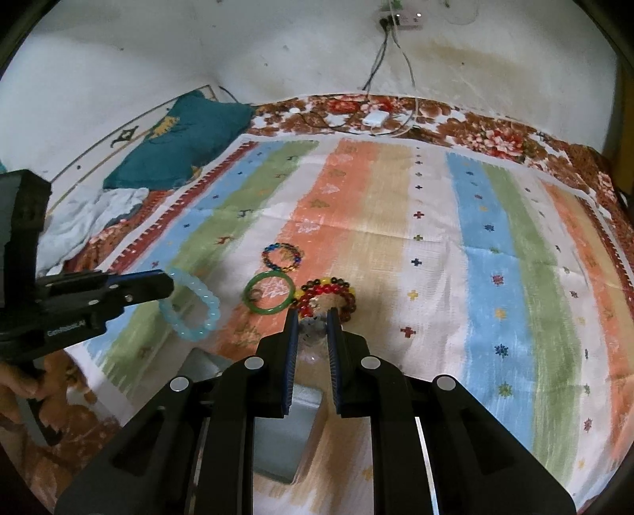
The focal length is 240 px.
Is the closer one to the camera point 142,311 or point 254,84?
point 142,311

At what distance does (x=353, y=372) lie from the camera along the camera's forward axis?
0.251ft

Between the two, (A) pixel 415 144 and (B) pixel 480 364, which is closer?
(B) pixel 480 364

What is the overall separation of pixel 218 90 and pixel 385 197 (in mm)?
1159

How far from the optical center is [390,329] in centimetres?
27.9

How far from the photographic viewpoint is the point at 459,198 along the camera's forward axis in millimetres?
441

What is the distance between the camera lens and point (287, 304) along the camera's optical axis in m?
0.322

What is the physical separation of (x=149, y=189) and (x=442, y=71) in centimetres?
115.8

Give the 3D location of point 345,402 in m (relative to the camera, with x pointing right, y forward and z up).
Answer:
(0.009, 0.065, -0.044)

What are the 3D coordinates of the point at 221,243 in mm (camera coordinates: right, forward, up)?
(-173, 424, 30)

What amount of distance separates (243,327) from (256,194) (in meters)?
0.327

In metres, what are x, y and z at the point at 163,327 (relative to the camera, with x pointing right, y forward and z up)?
(-0.228, 0.301, -0.101)

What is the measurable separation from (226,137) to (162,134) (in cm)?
27.8

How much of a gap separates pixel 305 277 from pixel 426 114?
0.808 m

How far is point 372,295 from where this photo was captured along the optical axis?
1.040 feet

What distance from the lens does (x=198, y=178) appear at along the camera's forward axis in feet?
2.115

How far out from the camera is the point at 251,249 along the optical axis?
40.3 cm

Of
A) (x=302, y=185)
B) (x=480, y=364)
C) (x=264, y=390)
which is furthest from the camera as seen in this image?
(x=302, y=185)

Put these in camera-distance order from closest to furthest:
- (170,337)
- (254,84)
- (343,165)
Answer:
(170,337)
(343,165)
(254,84)

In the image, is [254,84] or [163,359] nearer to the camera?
[163,359]

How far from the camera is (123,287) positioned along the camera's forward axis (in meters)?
0.123

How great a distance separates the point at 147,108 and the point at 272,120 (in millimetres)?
575

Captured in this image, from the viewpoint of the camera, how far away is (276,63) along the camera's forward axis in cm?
85.6
